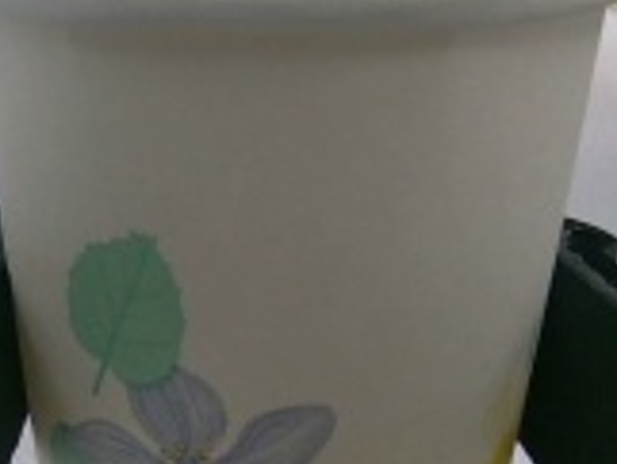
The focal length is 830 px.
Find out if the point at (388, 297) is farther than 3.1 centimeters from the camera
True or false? true
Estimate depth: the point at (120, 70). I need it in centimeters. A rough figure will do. 6 centimeters
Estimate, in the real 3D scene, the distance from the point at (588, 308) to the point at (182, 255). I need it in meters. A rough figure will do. 0.04 meters
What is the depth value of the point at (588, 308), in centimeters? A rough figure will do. 8 centimeters
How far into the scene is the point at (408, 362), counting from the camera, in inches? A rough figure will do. 3 inches
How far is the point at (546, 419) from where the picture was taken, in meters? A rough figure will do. 0.08 meters
